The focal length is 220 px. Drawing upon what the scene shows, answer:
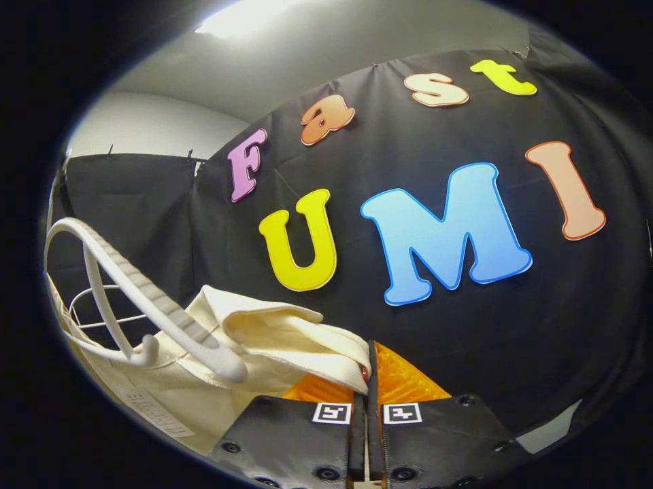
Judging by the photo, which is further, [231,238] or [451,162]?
[231,238]

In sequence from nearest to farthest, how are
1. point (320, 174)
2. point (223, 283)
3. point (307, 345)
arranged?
point (307, 345), point (320, 174), point (223, 283)

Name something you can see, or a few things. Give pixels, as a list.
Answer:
- garment (282, 339)

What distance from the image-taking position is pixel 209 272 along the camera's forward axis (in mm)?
871

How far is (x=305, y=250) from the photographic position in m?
0.632

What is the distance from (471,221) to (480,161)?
180 mm

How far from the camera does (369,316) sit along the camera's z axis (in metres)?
0.503

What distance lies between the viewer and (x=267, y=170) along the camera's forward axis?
766 millimetres

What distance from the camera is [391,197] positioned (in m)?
0.493

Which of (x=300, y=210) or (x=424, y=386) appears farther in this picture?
(x=300, y=210)

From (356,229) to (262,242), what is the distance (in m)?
0.354

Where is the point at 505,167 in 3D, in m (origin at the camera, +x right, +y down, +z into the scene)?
(0.411, -0.218, 0.350)

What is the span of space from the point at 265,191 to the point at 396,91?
1.988 ft

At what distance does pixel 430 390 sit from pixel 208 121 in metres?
2.864

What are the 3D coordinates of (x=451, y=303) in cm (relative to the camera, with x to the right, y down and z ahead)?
(27.2, 15.2, 40.6)

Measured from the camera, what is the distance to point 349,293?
1.765 feet

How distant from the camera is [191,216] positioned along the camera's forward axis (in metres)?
0.959

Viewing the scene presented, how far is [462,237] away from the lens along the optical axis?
0.400 m
